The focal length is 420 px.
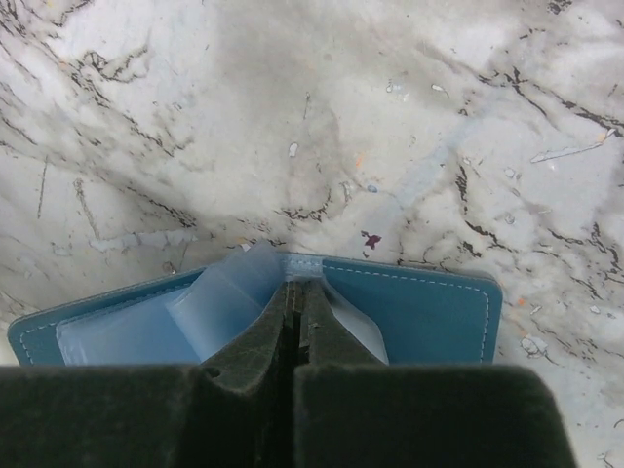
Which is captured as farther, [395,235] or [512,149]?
[395,235]

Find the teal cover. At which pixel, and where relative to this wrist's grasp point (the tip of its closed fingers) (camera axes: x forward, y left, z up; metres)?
(420,312), offset (-0.011, -0.038, -0.006)

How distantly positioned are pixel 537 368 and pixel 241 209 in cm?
11.3

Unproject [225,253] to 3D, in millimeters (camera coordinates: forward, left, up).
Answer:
(160, 32, -8)

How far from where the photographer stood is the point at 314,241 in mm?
146

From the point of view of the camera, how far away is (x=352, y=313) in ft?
0.469

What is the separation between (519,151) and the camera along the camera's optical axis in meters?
0.114

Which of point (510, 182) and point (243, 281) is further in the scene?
point (243, 281)

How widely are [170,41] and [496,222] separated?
0.116 meters

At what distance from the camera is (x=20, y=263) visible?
20.3cm

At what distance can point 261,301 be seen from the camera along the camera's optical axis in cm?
14.1

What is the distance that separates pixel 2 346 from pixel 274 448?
9.52 inches

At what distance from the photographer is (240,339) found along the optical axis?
9.2 centimetres

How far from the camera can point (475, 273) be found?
5.16 inches

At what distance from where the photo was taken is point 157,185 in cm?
15.8

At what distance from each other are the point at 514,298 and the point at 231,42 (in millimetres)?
118

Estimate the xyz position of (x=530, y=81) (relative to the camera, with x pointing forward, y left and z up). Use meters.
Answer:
(0.107, -0.056, 0.039)

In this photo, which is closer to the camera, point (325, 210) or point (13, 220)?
point (325, 210)
